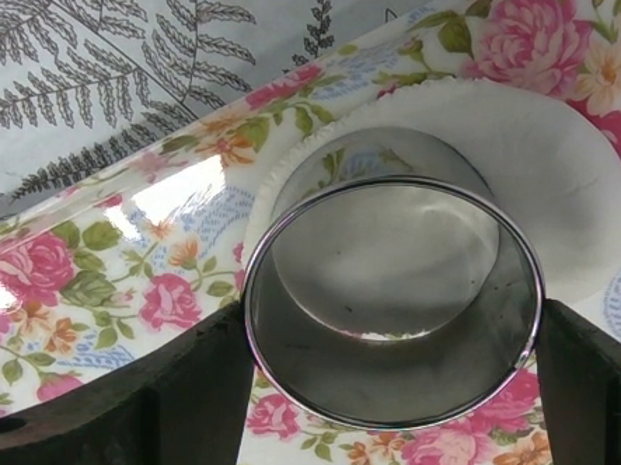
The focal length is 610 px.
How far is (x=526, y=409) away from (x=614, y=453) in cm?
12.2

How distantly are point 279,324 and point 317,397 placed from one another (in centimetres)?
2.0

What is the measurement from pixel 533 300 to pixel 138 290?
0.374ft

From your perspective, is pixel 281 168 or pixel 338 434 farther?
pixel 338 434

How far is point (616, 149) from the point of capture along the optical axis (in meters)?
0.16

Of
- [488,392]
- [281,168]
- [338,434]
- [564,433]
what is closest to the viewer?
[564,433]

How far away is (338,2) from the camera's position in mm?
147

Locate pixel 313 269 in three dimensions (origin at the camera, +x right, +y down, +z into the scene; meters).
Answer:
(0.001, 0.010, 0.163)

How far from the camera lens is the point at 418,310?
0.546 feet

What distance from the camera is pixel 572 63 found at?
0.489 feet

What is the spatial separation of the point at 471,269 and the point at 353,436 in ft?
0.27

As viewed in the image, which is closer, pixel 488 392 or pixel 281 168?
pixel 488 392

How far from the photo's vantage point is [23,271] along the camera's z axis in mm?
184

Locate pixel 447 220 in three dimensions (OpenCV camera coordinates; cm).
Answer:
(3.6, -0.3, 15.7)

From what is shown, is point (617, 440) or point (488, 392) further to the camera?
point (488, 392)

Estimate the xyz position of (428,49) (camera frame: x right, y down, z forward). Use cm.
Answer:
(3.0, -4.6, 15.1)

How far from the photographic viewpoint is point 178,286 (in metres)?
0.19

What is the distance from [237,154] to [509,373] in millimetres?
90

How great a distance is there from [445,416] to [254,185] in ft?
0.26

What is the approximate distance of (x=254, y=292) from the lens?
14.4 cm

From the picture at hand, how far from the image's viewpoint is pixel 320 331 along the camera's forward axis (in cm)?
16.5

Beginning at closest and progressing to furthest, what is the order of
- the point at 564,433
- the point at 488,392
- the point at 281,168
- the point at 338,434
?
the point at 564,433
the point at 488,392
the point at 281,168
the point at 338,434

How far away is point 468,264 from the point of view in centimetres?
16.0
